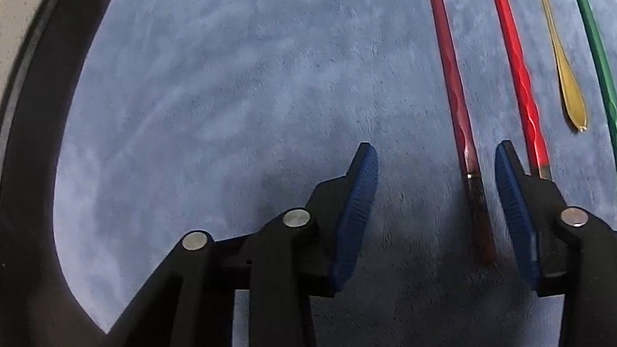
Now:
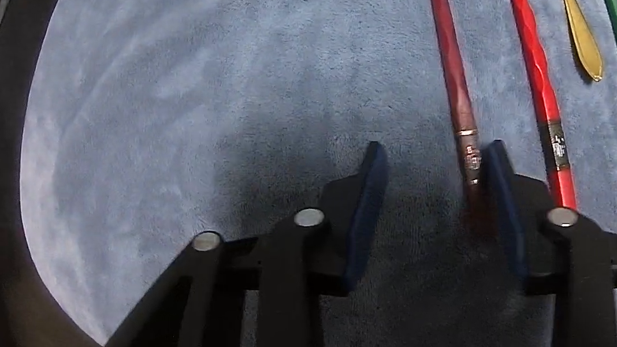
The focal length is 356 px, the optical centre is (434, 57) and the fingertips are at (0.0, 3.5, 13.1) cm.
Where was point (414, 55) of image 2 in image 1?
[427, 111]
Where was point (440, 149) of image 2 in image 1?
[449, 189]
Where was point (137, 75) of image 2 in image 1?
[181, 118]
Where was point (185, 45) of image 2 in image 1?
[227, 96]
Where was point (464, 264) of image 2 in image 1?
[467, 284]
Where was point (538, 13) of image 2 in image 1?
[533, 73]
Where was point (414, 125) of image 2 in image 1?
[427, 169]
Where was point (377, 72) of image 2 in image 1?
[396, 125]
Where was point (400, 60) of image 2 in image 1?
[416, 116]
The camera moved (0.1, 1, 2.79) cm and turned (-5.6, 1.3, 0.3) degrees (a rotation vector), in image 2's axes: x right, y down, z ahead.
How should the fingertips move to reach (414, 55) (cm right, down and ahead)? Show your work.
Match in image 1: (427, 111)
Lens distortion: small
Corrected for the turn = (427, 111) rotated by (5.6, -1.3, -0.3) degrees = (419, 76)
Parallax in y = 76 - 55 = 21 px
Pixels from centre = 76 - 57 = 19 px
Depth = (focal length × move down - pixels from centre × move ahead) / parallax = (356 × 1 - 19 × 2.79) / 21 = (356 - 53.01) / 21 = 302.99 / 21 = 14.4 cm
Right of the camera = (x - centre x) × depth / focal length = (414 - 434) × 14.4 / 356 = -0.8 cm
Down from the camera = (y - centre y) × depth / focal length = (55 - 57) × 14.4 / 356 = -0.1 cm
From the fingertips = (right, down, depth) - fingertips = (-0.8, -0.1, 14.4) - (0.0, 3.5, 13.1) = (-0.8, -3.6, 1.3) cm
Would the fingertips close on that exact spot? no
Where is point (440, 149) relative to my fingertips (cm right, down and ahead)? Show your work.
Match in image 1: (449, 189)
Lens distortion: small
Corrected for the turn = (449, 189) rotated by (5.6, -1.3, -0.3) degrees = (441, 151)
Parallax in y = 151 - 149 = 2 px, too small to triangulate
Depth ≈ 12.6 cm
Right of the camera = (x - centre x) × depth / focal length = (440 - 434) × 12.6 / 356 = 0.2 cm
Down from the camera = (y - centre y) × depth / focal length = (149 - 57) × 12.6 / 356 = 3.3 cm
From the fingertips = (right, down, depth) - fingertips = (0.2, 3.3, 12.6) - (0.0, 3.5, 13.1) = (0.2, -0.2, -0.5) cm
Would the fingertips close on that exact spot? yes
